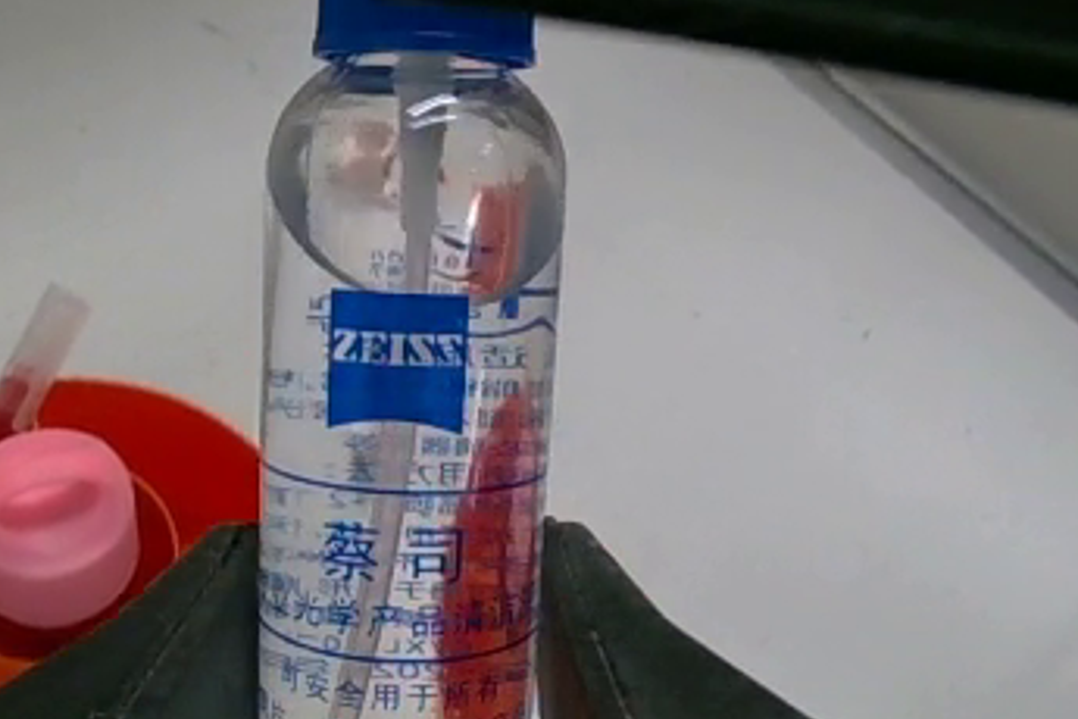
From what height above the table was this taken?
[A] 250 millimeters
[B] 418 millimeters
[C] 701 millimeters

B

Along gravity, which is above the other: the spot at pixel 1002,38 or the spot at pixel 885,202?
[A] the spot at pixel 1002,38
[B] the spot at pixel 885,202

A

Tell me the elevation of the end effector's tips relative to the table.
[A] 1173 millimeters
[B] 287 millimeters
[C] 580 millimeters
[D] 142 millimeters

B

